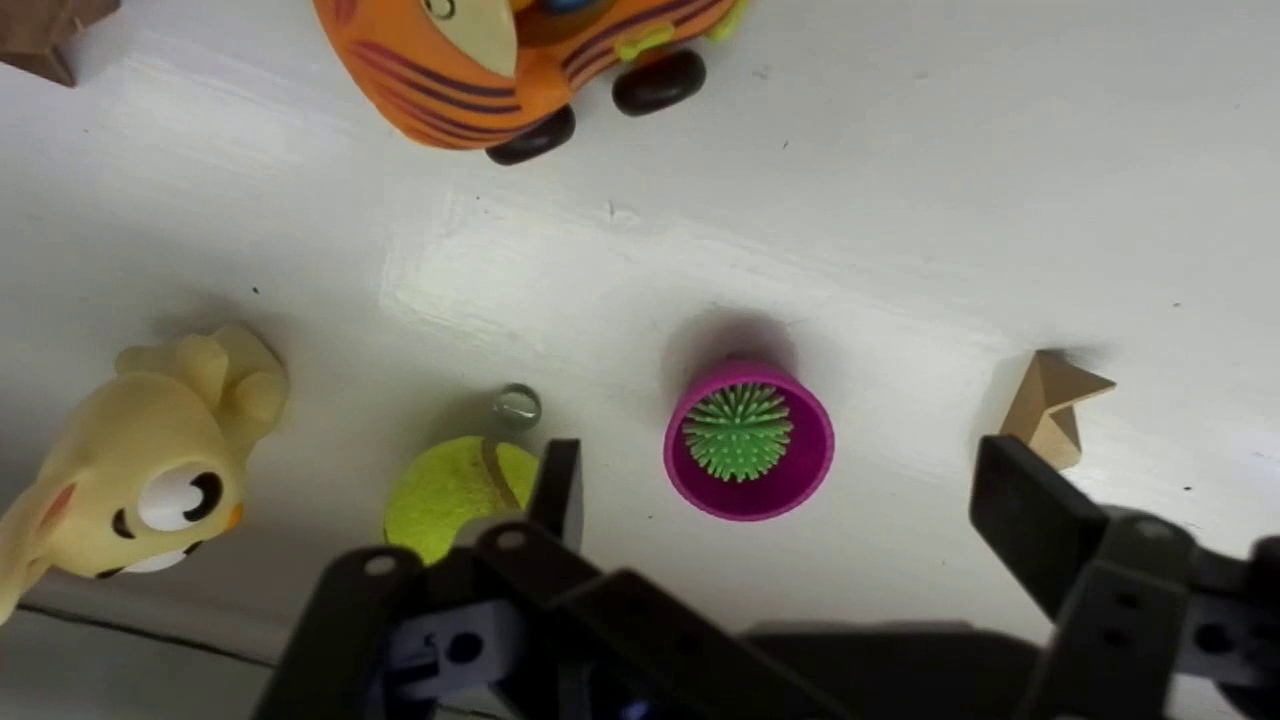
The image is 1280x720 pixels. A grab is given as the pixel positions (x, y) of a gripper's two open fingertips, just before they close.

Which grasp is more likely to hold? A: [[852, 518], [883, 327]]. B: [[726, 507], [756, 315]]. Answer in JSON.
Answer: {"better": "B", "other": "misses"}

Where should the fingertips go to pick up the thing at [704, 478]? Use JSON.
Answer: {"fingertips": [[634, 438], [849, 396]]}

